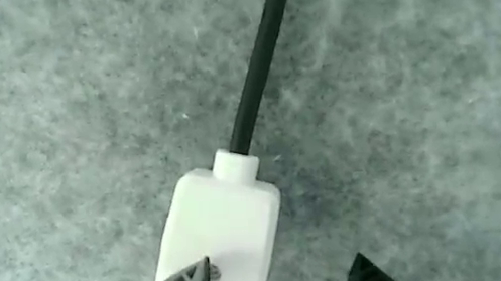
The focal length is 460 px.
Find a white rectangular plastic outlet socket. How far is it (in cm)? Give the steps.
Position in the image: (223, 216)
Edges: (162, 241), (270, 265)
Size in the image = sqrt((270 - 162)^2 + (265 - 241)^2) = 111 px
True size ≈ 2.8 cm
Distance from the camera = focal length * true size / size in the image = 460 * 2.8 / 111 = 11.6 cm
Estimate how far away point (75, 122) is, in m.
0.12
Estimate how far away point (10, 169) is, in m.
0.12
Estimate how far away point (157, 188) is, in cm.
12.0
